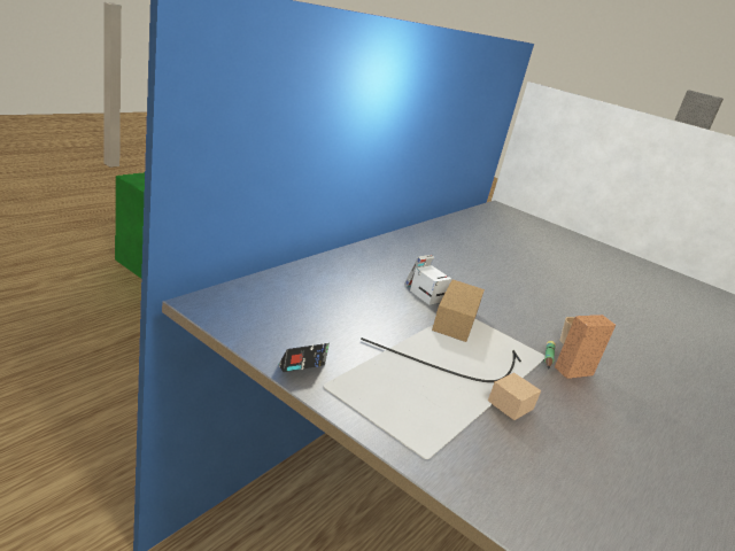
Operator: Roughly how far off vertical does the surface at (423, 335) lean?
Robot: 87 deg
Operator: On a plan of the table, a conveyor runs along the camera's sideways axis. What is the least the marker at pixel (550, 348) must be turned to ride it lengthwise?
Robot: 71 deg
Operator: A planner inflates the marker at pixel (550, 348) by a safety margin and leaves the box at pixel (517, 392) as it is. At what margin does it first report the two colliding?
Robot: 0.14 metres
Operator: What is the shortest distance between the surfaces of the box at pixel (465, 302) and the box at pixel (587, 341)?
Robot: 0.18 metres
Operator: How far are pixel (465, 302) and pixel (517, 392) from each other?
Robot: 0.28 metres
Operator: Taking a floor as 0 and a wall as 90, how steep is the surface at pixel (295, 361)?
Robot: 90 deg
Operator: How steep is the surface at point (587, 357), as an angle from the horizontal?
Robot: 90 deg
